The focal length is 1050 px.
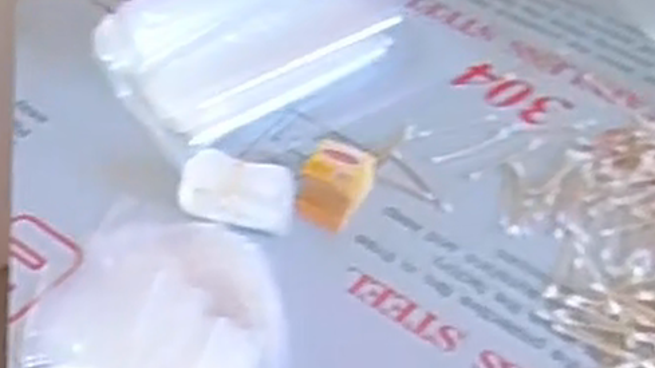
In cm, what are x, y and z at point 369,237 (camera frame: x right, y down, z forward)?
(3.1, 4.1, 79.8)

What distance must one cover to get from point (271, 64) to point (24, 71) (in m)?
0.218

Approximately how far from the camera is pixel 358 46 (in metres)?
0.933

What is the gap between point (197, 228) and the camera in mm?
774

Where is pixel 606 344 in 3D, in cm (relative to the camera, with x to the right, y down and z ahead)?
(19.2, 11.2, 75.0)

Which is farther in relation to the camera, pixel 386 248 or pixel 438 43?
pixel 438 43

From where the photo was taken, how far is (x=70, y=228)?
0.772 metres

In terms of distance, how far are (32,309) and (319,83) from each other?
12.96 inches

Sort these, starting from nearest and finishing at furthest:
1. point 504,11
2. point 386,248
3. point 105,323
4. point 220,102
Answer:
point 105,323 < point 386,248 < point 220,102 < point 504,11

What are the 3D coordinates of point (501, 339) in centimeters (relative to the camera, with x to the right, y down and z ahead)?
(12.1, 10.9, 74.6)

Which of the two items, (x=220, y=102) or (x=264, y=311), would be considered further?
(x=220, y=102)

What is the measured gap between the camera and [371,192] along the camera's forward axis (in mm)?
831

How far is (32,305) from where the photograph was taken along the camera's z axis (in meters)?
0.724

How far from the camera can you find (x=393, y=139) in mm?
874

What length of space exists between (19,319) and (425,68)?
42.3 cm

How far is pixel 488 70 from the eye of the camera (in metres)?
0.950

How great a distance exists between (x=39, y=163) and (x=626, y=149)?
475 millimetres

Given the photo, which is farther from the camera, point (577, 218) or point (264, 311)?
point (577, 218)

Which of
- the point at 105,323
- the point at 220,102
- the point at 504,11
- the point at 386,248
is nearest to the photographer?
the point at 105,323

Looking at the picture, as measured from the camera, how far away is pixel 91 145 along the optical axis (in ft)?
2.763

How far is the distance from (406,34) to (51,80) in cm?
31.6

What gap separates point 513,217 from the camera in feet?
2.717

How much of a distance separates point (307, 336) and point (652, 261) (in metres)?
0.269
